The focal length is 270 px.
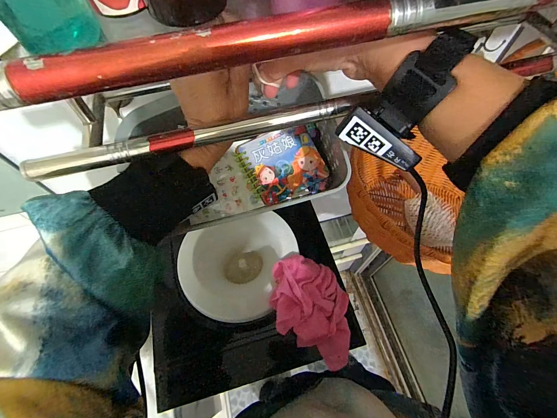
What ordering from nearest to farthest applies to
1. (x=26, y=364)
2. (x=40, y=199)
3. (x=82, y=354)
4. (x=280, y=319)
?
(x=26, y=364) → (x=82, y=354) → (x=40, y=199) → (x=280, y=319)

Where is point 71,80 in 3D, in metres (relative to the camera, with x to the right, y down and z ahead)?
(-0.089, -0.055, 0.116)

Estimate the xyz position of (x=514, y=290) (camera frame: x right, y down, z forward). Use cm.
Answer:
(16.9, 5.8, 19.5)

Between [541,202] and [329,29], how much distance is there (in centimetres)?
14.7

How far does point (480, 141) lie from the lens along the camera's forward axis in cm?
16.8

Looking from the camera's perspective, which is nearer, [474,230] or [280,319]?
[474,230]

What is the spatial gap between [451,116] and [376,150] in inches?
2.37

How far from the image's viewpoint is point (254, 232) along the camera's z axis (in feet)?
1.52

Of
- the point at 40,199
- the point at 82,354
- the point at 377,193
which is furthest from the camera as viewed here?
the point at 377,193

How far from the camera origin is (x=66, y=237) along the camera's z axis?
19.4 cm

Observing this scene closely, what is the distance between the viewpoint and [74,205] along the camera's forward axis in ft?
0.67

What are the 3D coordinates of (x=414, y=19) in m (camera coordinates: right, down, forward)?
(0.066, -0.092, 0.132)

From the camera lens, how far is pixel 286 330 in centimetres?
36.0

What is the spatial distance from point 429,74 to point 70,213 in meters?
0.27

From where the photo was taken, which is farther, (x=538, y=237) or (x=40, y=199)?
(x=40, y=199)

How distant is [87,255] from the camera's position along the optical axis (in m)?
0.20

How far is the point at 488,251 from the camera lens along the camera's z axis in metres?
0.17

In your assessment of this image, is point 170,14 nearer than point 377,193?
Yes

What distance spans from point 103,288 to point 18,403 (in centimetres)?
7.4

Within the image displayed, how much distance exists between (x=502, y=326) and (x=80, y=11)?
0.35 metres

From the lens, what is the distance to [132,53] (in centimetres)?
11.6

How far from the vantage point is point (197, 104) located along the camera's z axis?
244mm

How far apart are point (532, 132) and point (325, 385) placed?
0.31 meters
